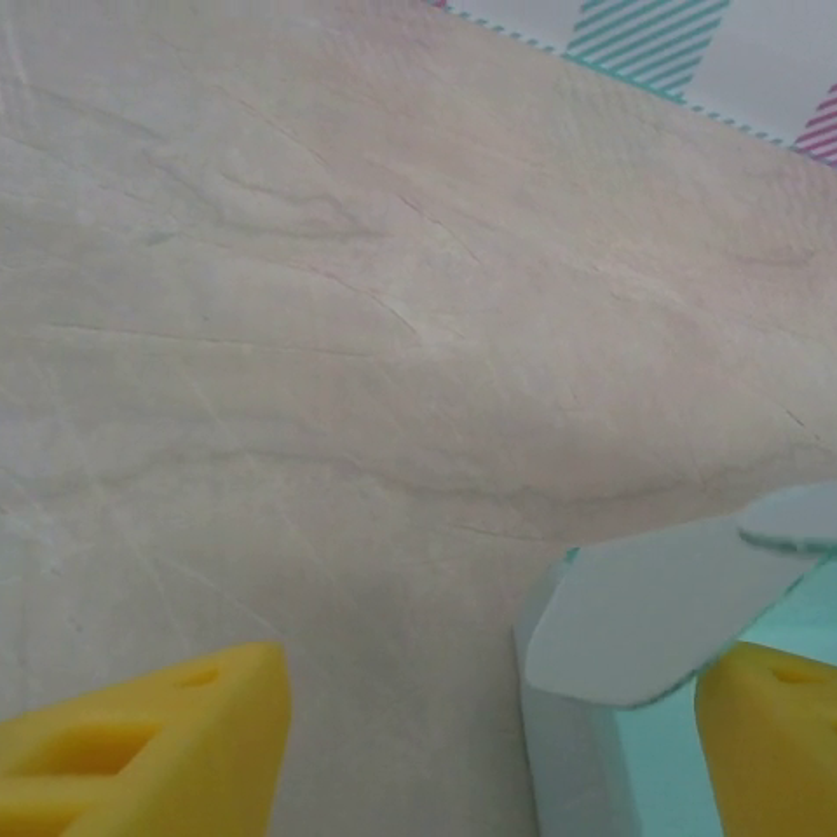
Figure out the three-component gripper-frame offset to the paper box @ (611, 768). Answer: right by 2.5 centimetres, down by 5.2 centimetres, forward by 2.6 centimetres
